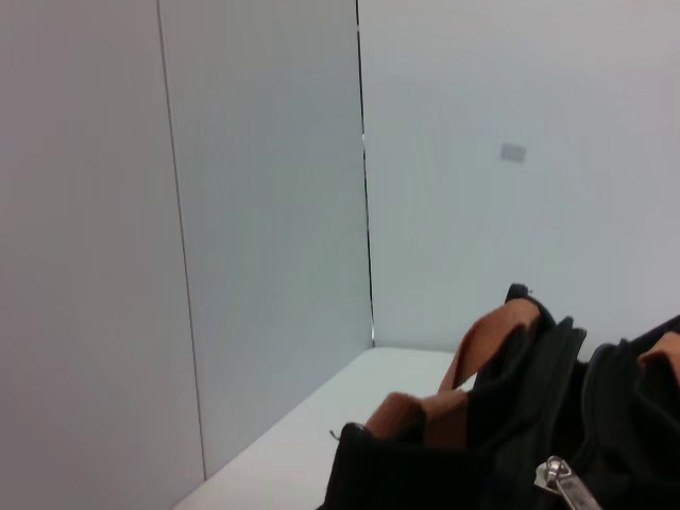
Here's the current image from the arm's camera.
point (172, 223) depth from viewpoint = 55 cm.
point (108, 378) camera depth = 49 cm.
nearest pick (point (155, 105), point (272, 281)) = Point (155, 105).
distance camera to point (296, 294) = 75 cm.
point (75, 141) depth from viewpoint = 46 cm.
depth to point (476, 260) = 87 cm.
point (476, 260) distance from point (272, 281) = 31 cm.
